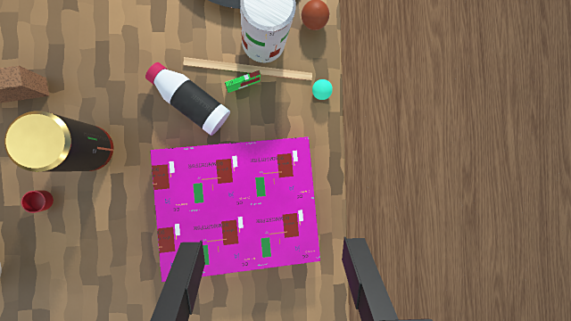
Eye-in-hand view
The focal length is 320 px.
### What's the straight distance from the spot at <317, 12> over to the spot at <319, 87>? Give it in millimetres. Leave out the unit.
107

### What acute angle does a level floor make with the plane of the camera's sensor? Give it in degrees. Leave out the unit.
7

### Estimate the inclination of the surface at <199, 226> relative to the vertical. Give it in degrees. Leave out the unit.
90

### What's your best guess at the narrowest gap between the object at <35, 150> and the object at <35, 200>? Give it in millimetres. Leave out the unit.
50

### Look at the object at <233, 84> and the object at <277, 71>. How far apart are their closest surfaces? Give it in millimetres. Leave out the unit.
5

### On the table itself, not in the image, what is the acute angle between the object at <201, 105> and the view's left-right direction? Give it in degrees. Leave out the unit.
38

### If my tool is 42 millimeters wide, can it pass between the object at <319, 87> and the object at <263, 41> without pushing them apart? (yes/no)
Yes.

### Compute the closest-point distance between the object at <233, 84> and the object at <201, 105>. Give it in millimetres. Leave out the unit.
22

